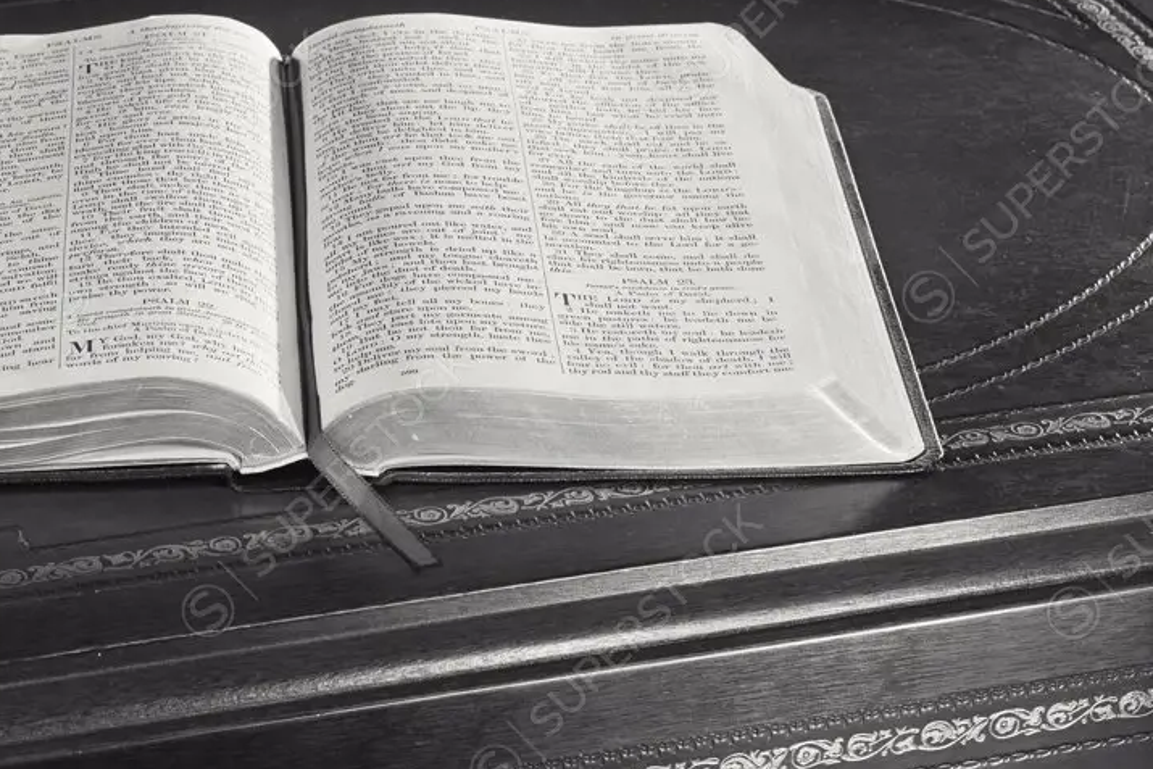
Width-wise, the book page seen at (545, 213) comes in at 5.7 inches.
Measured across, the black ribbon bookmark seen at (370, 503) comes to 0.3 inches.
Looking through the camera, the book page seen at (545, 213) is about 29.4 inches away.
